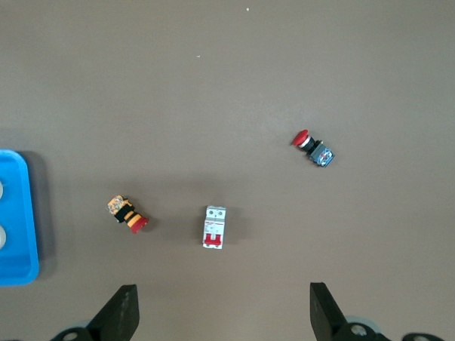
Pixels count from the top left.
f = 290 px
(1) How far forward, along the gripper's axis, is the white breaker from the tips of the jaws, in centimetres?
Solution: 36.3
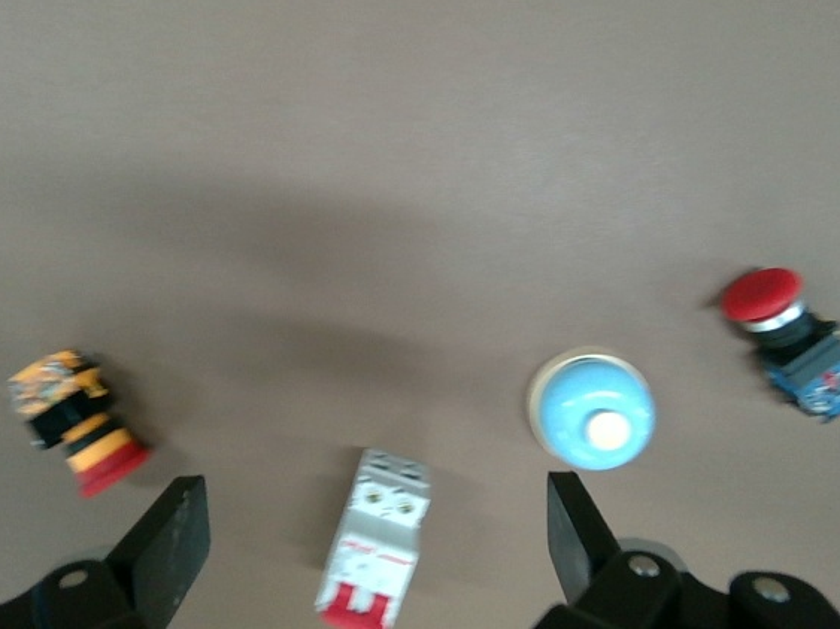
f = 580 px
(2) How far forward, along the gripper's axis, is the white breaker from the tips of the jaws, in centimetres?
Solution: 9.9
